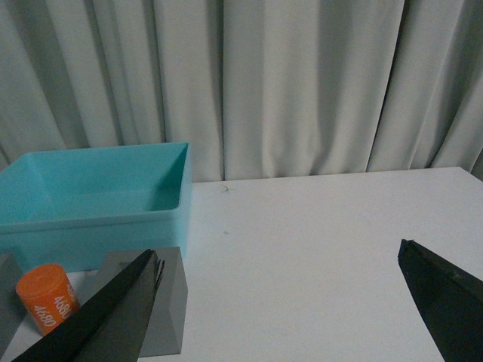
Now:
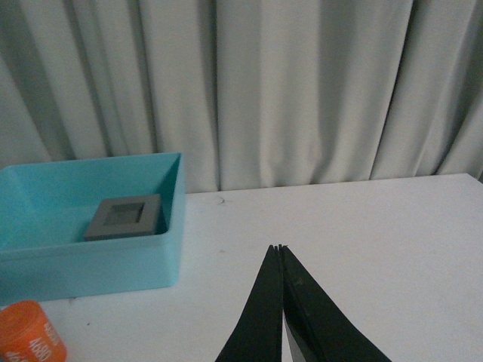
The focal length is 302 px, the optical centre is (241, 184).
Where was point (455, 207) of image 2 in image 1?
[446, 196]
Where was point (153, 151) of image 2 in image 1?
[162, 141]
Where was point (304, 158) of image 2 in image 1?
[304, 150]
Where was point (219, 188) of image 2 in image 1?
[223, 178]
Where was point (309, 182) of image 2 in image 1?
[309, 173]
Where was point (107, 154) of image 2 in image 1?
[119, 144]
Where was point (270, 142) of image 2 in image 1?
[272, 134]
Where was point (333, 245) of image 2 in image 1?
[330, 229]
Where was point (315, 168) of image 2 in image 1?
[314, 160]
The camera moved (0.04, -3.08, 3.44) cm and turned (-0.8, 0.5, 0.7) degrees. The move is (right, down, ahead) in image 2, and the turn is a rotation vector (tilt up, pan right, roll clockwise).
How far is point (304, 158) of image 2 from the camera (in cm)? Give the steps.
Same point in image 1: (304, 150)
Lens distortion: small
Without the rotation = (304, 150) rotated by (0.8, -0.5, -0.7) degrees = (301, 145)
Parallax in y = 145 - 158 = -13 px
Pixels from centre = 145 - 184 = -39 px
Depth = (focal length × move down - pixels from centre × move ahead) / parallax = (302 × (-3.08) - (-39) × 3.44) / (-13) = (-930.16 - (-134.16)) / (-13) = -796 / (-13) = 61.2 cm
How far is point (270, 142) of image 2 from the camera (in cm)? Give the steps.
Same point in image 1: (272, 134)
Lens distortion: small
Without the rotation = (272, 134) rotated by (0.8, -0.5, -0.7) degrees = (269, 129)
Parallax in y = 129 - 142 = -13 px
Pixels from centre = 129 - 184 = -55 px
Depth = (focal length × move down - pixels from centre × move ahead) / parallax = (302 × (-3.08) - (-55) × 3.44) / (-13) = (-930.16 - (-189.2)) / (-13) = -740.96 / (-13) = 57.0 cm
